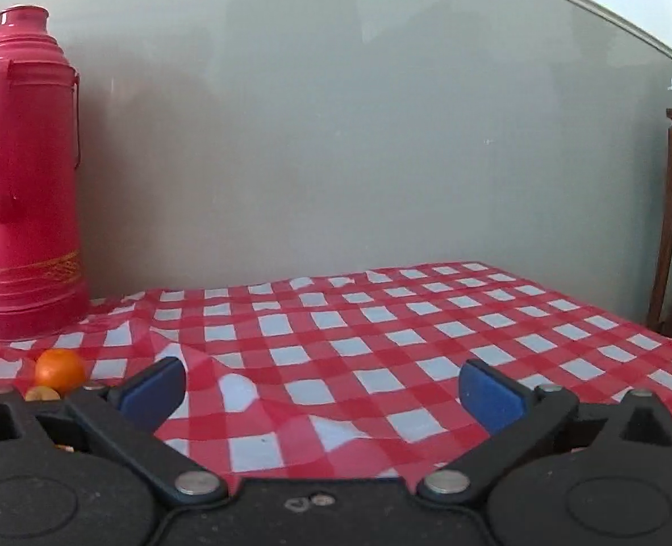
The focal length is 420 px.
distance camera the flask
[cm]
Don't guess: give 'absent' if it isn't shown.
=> 30.9 cm.
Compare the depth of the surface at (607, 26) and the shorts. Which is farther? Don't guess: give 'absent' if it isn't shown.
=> absent
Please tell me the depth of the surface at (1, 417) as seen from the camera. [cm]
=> 6.7 cm.
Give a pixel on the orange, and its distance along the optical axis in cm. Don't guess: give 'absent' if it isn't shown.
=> (60, 369), 24.7 cm
